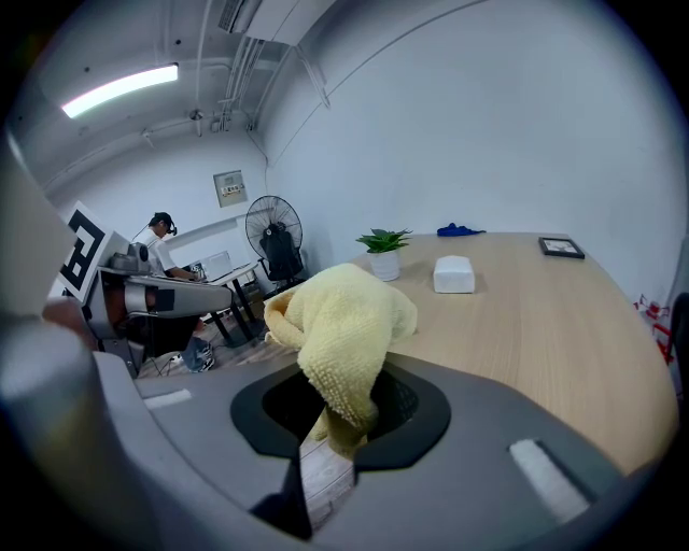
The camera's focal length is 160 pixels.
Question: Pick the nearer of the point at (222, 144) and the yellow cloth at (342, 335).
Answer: the yellow cloth at (342, 335)

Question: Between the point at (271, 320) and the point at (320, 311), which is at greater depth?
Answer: the point at (271, 320)

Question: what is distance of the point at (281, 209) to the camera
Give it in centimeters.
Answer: 192.2 cm

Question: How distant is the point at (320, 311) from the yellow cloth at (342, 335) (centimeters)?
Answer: 1.7 cm

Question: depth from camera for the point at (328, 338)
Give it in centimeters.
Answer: 7.2 cm

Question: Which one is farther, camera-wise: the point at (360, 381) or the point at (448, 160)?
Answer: the point at (448, 160)

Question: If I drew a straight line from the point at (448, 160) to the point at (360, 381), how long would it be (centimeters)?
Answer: 110.1 cm

